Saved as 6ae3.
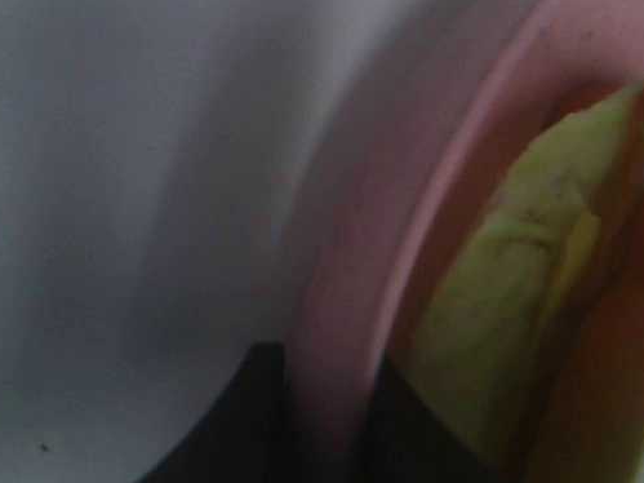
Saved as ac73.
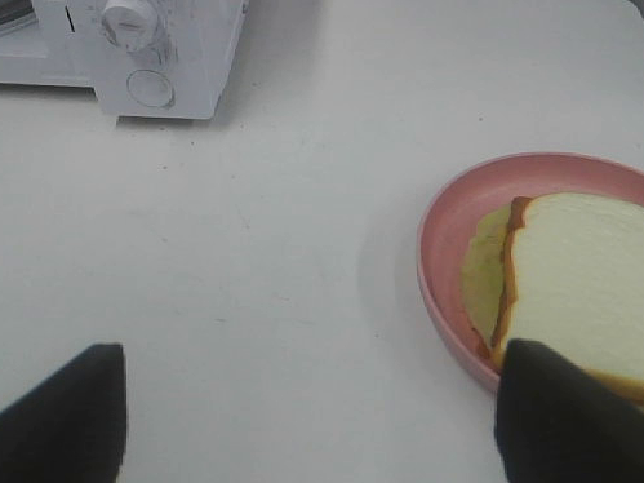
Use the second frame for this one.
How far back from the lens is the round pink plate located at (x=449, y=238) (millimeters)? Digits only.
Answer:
446
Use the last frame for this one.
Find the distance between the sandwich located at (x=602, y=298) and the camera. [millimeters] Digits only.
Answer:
370
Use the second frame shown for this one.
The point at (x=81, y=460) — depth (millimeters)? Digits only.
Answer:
99
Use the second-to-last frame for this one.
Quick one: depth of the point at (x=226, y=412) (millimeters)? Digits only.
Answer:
90
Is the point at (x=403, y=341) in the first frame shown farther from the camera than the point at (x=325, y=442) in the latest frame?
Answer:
No.
